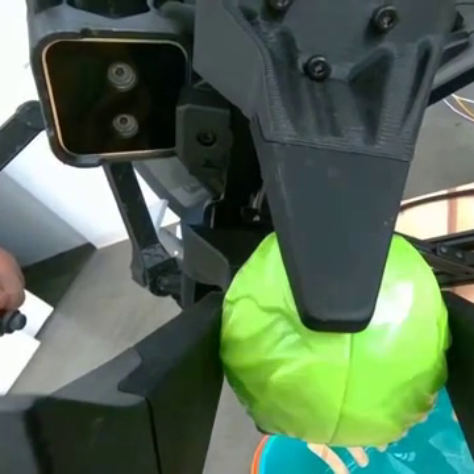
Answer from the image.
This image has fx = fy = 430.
The distance separating the green toy cabbage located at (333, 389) from the fingertips is 2.9 cm.
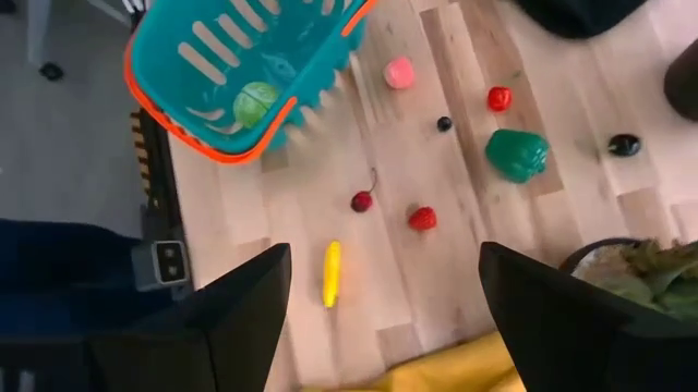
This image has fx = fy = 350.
The distance separating the strawberry located at (422, 219) from the fingertips is 24.9 cm.
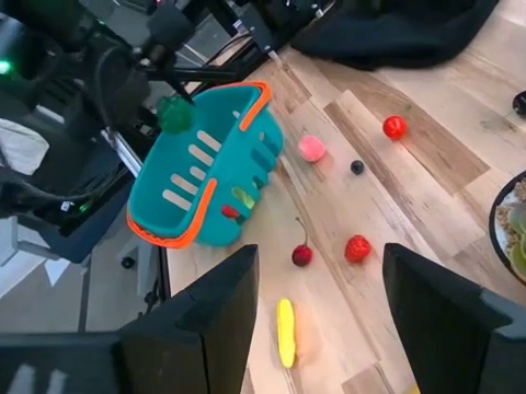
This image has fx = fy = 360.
The distance separating the pink ball located at (312, 149) from the fingertips is 34.6 cm.
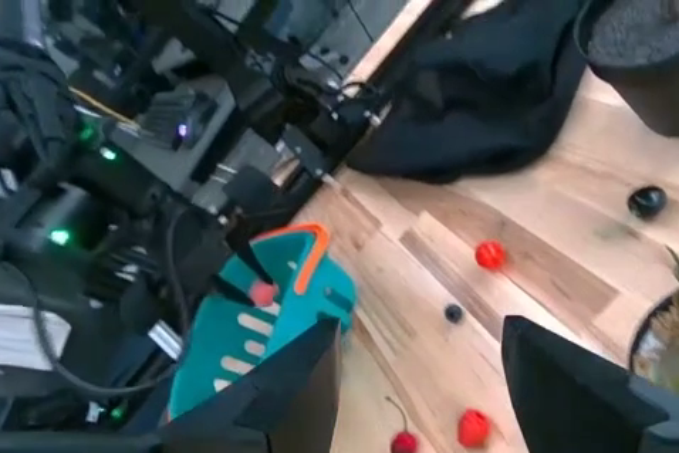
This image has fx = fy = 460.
The distance separating the dark cherry located at (648, 200) from the fingertips is 28.7 cm.
